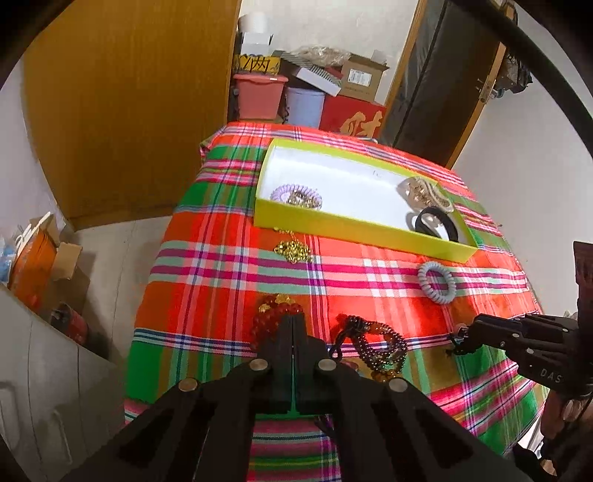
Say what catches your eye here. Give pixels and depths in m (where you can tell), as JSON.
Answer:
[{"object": "grey coil tie", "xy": [436, 283]}, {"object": "wooden door", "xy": [130, 104], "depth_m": 0.426}, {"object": "purple coil tie", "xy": [283, 190]}, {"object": "yellow box", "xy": [356, 224], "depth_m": 0.206}, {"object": "dark bead bracelet", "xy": [378, 348]}, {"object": "red bead bracelet", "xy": [269, 320]}]

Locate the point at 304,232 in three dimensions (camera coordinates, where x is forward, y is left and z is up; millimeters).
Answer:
(219, -10, 25)

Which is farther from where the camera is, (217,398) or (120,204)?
(120,204)

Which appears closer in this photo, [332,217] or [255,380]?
[255,380]

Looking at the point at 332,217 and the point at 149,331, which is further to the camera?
the point at 332,217

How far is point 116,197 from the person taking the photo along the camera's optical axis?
2.221ft

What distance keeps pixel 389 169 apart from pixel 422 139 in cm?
195.3

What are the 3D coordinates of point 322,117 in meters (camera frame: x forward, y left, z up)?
(0.984, -0.146, 0.712)

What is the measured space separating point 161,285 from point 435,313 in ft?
0.82

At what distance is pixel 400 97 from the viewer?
130.3 cm

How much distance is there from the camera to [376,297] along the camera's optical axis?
0.19 metres

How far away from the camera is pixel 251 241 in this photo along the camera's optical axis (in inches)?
8.05

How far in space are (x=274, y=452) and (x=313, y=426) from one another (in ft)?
0.10

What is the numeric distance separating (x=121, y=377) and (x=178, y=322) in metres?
0.61

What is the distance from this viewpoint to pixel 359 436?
0.150 ft

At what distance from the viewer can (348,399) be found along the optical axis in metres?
0.06

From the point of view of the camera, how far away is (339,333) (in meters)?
0.16

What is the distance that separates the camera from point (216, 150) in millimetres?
303
